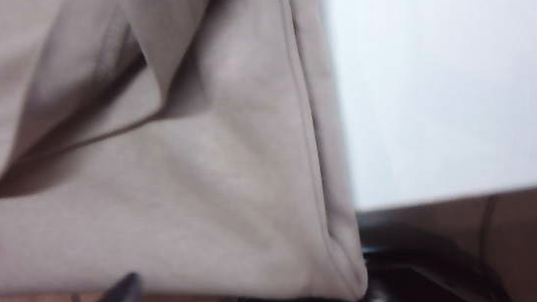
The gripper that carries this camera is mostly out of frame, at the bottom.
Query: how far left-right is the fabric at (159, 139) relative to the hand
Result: left by 0.042 m
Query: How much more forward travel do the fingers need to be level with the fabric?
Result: 0.071 m
